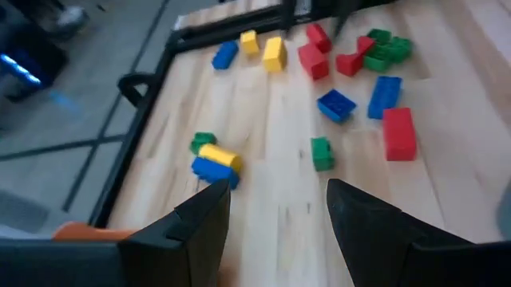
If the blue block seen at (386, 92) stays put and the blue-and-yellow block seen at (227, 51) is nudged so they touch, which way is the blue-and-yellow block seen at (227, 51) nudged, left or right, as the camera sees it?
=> right
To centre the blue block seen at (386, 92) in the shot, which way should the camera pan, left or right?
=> right
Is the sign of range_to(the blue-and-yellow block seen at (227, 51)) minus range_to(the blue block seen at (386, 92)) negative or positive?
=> positive
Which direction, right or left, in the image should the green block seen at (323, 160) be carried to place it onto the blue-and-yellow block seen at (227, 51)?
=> left
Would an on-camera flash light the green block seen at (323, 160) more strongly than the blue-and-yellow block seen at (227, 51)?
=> yes
